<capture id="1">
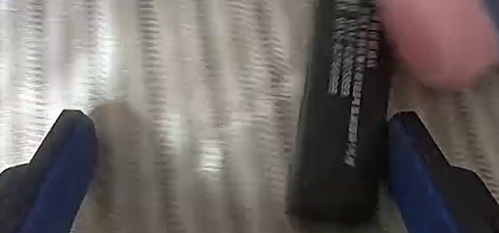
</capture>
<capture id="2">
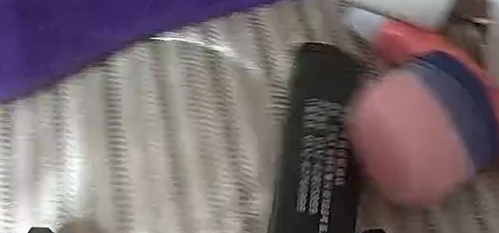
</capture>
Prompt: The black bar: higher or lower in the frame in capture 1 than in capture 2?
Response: higher

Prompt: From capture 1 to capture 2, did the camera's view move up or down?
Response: up

